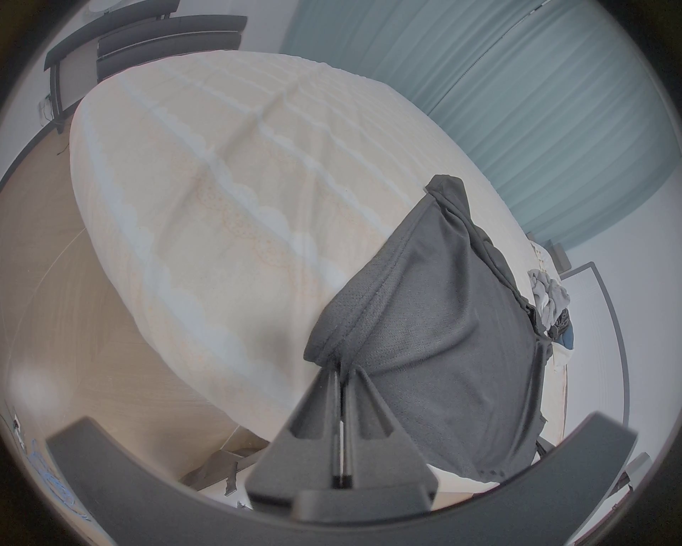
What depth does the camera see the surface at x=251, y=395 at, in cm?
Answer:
8.0 cm
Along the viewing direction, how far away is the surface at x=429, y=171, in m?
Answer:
0.291 m
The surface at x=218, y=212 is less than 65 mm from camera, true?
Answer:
No
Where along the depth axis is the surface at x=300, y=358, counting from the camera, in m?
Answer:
0.094 m
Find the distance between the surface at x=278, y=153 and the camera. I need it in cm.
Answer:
13.9 cm
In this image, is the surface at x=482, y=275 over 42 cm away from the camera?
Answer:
No
